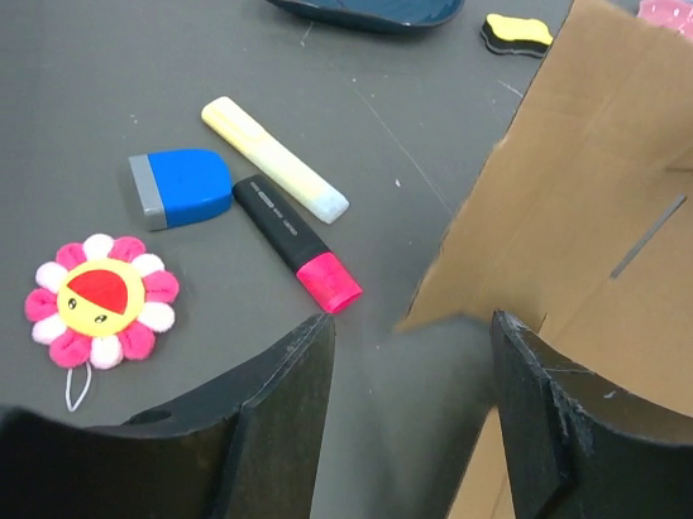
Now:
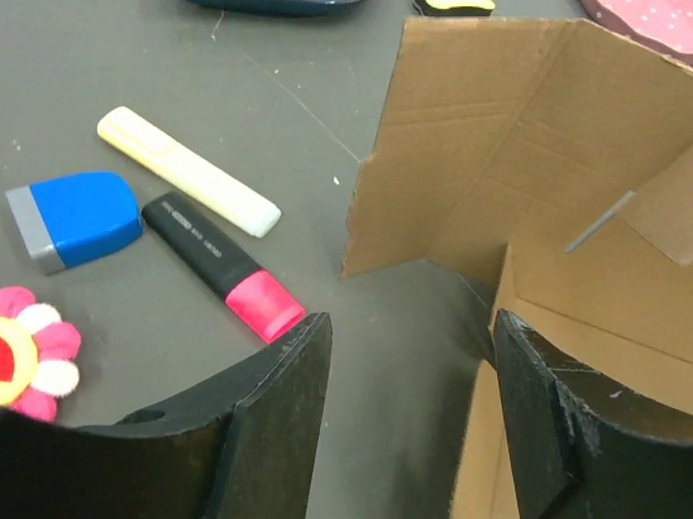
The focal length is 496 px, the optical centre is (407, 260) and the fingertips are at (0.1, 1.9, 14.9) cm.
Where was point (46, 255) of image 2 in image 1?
[155, 214]
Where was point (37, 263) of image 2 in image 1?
[147, 220]
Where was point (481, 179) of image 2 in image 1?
[547, 196]
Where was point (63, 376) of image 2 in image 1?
[163, 316]
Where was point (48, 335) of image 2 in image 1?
[154, 280]
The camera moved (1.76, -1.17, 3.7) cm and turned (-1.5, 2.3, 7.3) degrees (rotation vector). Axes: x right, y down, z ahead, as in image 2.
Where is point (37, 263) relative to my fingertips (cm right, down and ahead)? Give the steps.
Same point in image 1: (147, 220)
Lens distortion: small
Without the rotation = (147, 220) rotated by (1.5, -2.3, -7.3) degrees = (117, 241)
Shift in x = 117 − 37 = 80 px
Pixels from centre = 117 − 407 = -290 px
Depth = (focal length × move right − pixels from centre × move ahead) / shift = (496 × 1.76 − (-290) × 3.7) / 80 = (872.96 − (-1073)) / 80 = 1945.96 / 80 = 24.3 cm
Right of the camera ≈ -18.4 cm
Down from the camera ≈ 0.1 cm
Offset = (right, down, depth) − fingertips = (-18.4, 0.1, 24.3) − (0.1, 1.9, 14.9) = (-18.5, -1.8, 9.4) cm
Is that point where the fingertips would close? no
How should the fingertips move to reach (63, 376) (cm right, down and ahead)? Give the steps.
Same point in image 1: (163, 316)
Lens distortion: small
Without the rotation = (163, 316) rotated by (1.5, -2.3, -7.3) degrees = (147, 336)
Shift in x = 147 − 63 = 84 px
Pixels from centre = 147 − 407 = -260 px
Depth = (focal length × move right − pixels from centre × move ahead) / shift = (496 × 1.76 − (-260) × 3.7) / 84 = (872.96 − (-962)) / 84 = 1834.96 / 84 = 21.8 cm
Right of the camera ≈ -15.3 cm
Down from the camera ≈ 5.2 cm
Offset = (right, down, depth) − fingertips = (-15.3, 5.2, 21.8) − (0.1, 1.9, 14.9) = (-15.4, 3.3, 6.9) cm
Is that point where the fingertips would close? no
